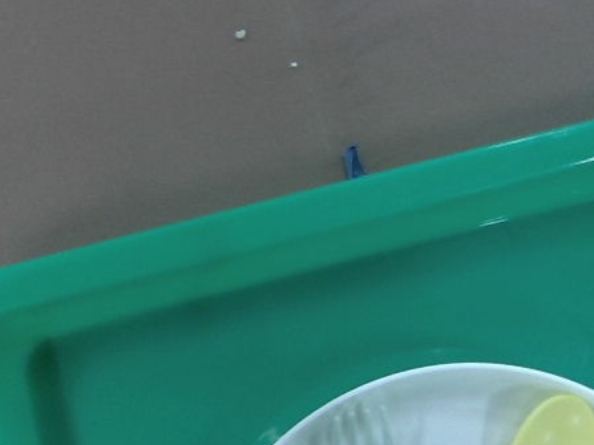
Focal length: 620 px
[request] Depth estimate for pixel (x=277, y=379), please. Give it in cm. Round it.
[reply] 22 cm
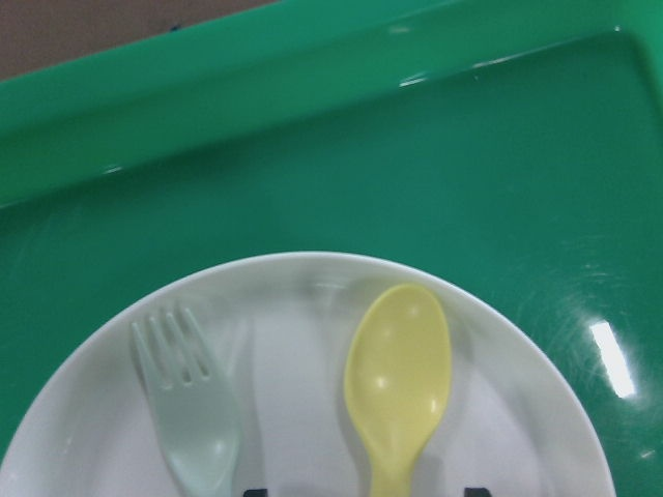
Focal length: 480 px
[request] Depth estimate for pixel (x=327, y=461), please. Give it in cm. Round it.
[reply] 16 cm
